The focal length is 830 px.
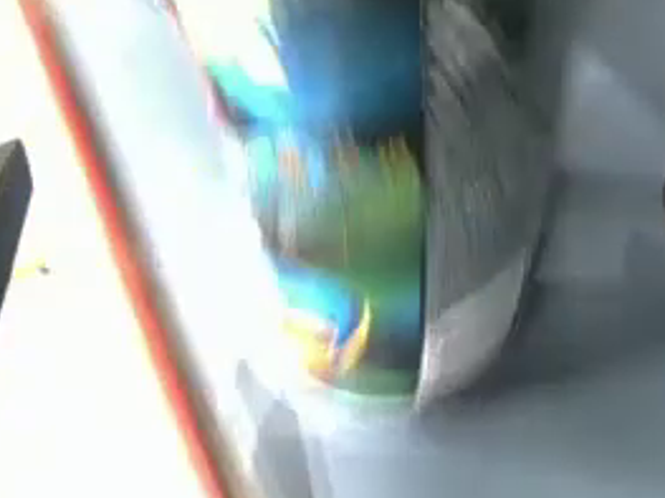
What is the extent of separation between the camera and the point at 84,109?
0.744ft

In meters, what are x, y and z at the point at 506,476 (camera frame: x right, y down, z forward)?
(0.037, 0.048, 0.182)

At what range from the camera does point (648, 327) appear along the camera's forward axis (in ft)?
0.648

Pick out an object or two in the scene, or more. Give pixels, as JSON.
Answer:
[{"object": "blurred can", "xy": [362, 122]}]

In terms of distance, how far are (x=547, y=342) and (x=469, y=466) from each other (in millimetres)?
36

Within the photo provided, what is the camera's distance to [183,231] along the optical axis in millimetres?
208

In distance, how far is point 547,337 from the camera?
198mm

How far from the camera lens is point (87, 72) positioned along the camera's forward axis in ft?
0.764

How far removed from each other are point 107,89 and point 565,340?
13.9 centimetres

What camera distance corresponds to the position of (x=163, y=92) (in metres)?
0.229

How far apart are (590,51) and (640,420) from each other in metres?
0.111

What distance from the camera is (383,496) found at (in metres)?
0.181

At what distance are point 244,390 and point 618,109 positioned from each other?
0.128 meters

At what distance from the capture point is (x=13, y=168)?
0.112 meters

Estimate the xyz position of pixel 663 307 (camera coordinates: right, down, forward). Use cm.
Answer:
(7.8, 1.3, 20.0)
